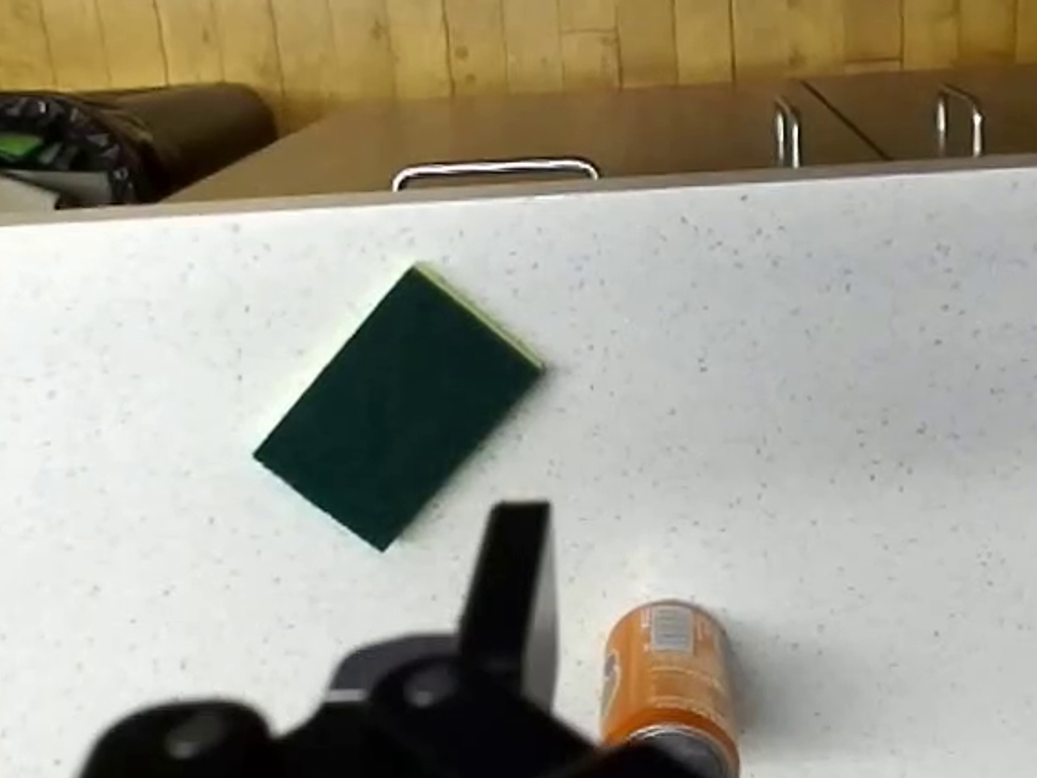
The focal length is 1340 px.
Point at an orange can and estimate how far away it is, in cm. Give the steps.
Location: (663, 672)
Opposite edges: (603, 694), (731, 694)
Size in pixels = 731 - 603 = 128 px
Real size ≈ 5.2 cm
Distance = focal length · real size / size in pixels = 1340 · 5.2 / 128 = 54.4 cm
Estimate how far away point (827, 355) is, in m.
0.58
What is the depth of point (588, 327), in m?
0.57
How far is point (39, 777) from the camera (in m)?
0.64
